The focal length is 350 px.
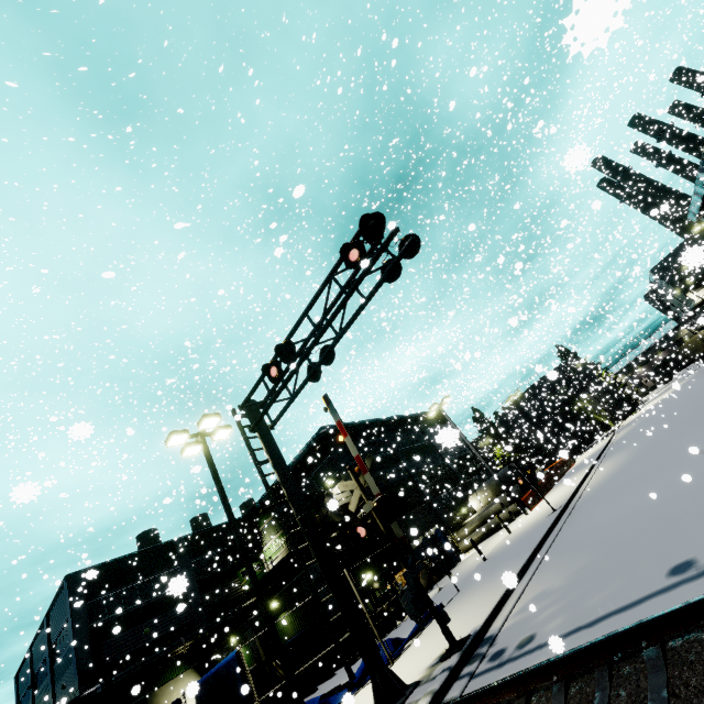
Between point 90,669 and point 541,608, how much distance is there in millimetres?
32278

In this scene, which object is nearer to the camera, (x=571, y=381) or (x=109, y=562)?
(x=109, y=562)

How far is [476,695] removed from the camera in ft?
18.6

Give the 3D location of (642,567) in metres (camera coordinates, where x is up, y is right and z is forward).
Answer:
(-4.14, 5.60, 6.77)

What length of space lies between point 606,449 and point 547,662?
34265mm

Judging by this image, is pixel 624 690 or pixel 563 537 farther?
pixel 563 537

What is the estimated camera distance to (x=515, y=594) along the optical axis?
10297 millimetres

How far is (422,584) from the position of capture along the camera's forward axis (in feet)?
31.5

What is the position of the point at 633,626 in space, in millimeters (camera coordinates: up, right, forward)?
(-3509, 3593, 4500)

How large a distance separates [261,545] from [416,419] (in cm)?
2202

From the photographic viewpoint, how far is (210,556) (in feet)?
114

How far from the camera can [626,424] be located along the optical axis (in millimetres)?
46719

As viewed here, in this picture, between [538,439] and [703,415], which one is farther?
[538,439]

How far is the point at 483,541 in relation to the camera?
29984mm

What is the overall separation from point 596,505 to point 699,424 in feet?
20.4

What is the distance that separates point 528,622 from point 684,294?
228 feet

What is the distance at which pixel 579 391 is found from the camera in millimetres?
58031

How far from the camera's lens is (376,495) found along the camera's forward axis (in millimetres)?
10320

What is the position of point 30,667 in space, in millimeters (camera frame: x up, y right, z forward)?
(-29853, -30478, 33344)

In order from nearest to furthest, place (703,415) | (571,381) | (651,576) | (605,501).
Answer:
(651,576)
(605,501)
(703,415)
(571,381)

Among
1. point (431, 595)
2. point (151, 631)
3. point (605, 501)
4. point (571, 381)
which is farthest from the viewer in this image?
point (571, 381)

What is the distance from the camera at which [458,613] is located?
11.9m

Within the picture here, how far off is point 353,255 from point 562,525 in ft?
48.3
